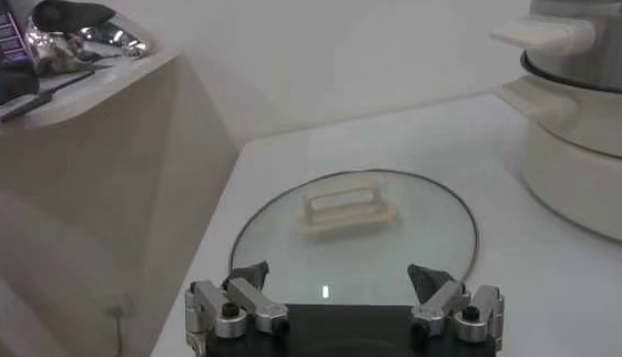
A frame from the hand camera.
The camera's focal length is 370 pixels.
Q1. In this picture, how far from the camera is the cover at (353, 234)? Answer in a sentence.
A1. It's about 42.7 centimetres away.

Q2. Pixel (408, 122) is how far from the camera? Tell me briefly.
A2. Somewhere near 64.9 centimetres.

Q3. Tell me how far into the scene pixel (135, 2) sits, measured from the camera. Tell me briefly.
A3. Around 64.8 centimetres.

